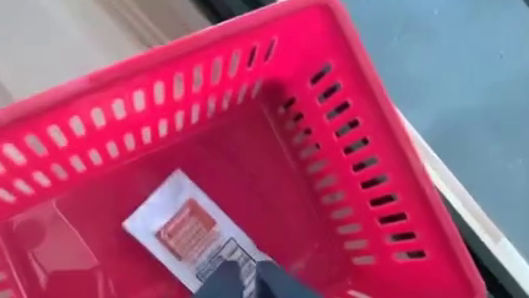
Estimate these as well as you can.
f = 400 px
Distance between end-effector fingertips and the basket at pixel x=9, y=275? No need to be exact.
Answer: ~9 cm
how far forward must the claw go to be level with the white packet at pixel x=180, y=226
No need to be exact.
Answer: ~5 cm
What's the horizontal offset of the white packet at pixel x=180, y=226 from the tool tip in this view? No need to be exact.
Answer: 2 cm to the left
